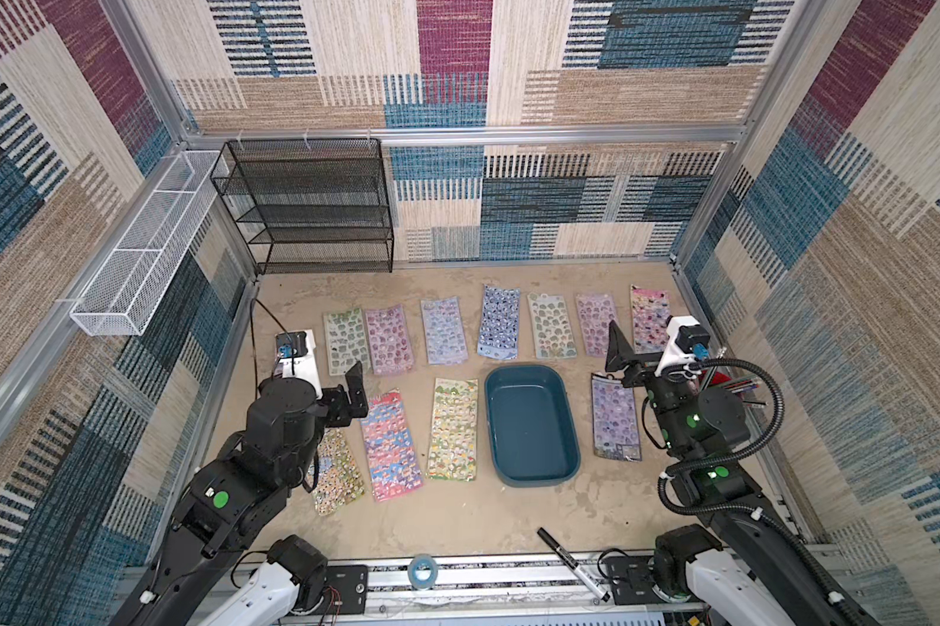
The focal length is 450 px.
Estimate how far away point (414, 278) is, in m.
1.207
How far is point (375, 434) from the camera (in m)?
0.921
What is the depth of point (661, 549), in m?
0.682
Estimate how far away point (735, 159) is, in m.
0.996
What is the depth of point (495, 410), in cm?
94.8
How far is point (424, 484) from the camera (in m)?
0.865
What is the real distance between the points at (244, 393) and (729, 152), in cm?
120.3
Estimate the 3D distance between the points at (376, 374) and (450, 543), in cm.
38.3
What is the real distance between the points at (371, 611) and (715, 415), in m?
0.621
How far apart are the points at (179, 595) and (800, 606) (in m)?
0.620
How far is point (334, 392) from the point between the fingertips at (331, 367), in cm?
11.1
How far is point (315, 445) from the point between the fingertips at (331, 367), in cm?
16.5
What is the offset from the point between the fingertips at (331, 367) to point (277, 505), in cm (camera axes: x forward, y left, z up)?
-21.4, 0.1, -11.8
